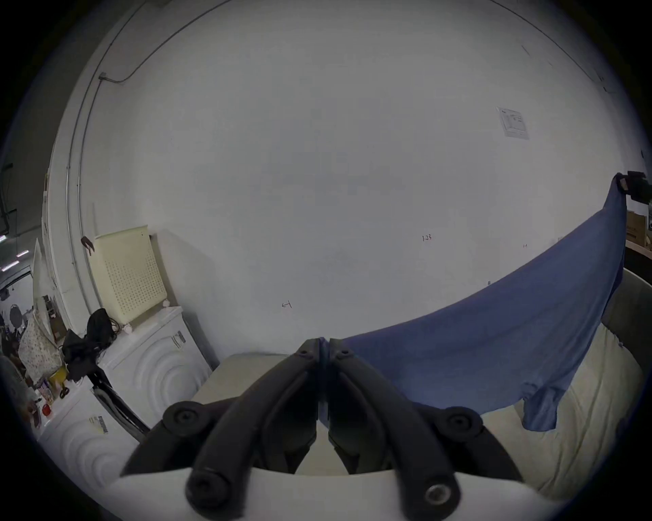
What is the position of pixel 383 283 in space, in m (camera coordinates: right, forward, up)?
(0.234, 0.764, -0.090)

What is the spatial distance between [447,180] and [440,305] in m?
0.537

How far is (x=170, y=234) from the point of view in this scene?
0.840m

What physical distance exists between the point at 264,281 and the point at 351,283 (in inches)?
15.04

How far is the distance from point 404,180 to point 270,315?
832 millimetres

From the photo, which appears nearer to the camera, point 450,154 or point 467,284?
point 450,154

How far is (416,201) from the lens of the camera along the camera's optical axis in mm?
662

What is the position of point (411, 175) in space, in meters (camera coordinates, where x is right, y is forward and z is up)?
(0.321, 0.637, 0.326)

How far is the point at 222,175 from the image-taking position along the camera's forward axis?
0.721m

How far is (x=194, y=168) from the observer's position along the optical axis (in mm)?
725

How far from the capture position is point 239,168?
0.705 m

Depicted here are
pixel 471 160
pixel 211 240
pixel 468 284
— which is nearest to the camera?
pixel 471 160

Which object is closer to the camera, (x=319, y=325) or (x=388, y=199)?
(x=388, y=199)

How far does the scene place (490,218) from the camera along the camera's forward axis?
62.9 centimetres

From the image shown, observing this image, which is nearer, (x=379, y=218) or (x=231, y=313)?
(x=379, y=218)

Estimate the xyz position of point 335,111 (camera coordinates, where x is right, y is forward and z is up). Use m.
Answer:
(0.036, 0.600, 0.584)

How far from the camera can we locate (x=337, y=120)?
61.1 centimetres

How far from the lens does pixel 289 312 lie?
0.857 metres

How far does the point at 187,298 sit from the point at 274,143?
3.180 ft

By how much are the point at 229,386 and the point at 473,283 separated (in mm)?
1202

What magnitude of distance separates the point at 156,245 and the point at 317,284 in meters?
1.019

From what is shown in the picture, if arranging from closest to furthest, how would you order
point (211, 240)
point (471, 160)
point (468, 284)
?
point (471, 160)
point (468, 284)
point (211, 240)

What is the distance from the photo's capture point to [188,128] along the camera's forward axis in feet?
2.190
